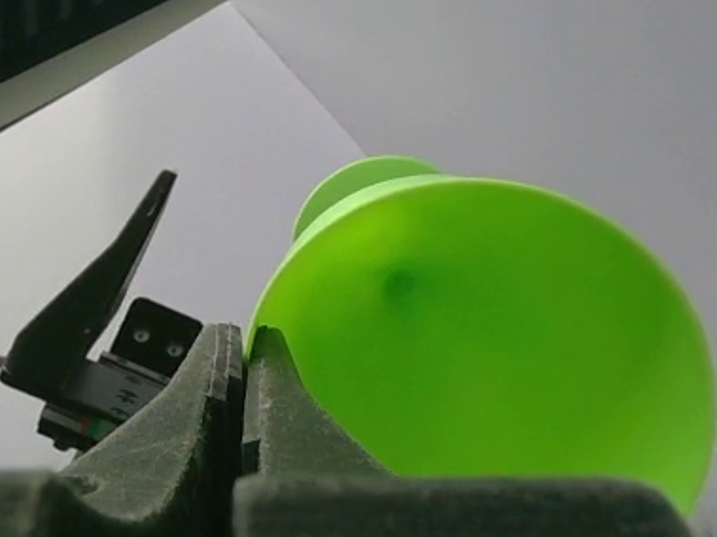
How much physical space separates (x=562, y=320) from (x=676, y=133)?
1.824 ft

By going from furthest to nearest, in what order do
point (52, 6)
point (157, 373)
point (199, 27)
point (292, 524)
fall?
point (52, 6) → point (199, 27) → point (157, 373) → point (292, 524)

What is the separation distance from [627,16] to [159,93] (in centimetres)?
56.0

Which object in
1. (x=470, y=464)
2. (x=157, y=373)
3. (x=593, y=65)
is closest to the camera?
(x=470, y=464)

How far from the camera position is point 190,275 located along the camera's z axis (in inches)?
33.98

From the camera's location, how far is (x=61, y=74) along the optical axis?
8.598ft

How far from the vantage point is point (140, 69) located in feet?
3.035

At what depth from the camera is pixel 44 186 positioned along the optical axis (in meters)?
0.837

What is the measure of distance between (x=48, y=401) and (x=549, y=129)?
2.046 ft

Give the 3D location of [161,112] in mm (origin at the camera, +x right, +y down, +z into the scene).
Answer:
(-250, -198, 916)

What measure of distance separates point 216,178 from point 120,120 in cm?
14.1

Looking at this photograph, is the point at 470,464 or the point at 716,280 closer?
the point at 470,464

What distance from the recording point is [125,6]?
2.723 m

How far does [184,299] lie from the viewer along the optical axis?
2.793ft

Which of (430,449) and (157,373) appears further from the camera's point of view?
(157,373)

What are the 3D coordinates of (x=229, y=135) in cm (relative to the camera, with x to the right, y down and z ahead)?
(-16.6, -17.1, 93.7)

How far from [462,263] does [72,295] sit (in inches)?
4.97

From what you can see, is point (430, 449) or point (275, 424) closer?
point (275, 424)

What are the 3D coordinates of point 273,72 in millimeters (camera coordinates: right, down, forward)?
(-115, -264, 987)

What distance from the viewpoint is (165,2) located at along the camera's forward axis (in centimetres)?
288.0

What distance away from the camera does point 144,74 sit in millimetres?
924

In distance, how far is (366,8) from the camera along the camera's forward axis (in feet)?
2.669

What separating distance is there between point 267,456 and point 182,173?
85.3 centimetres
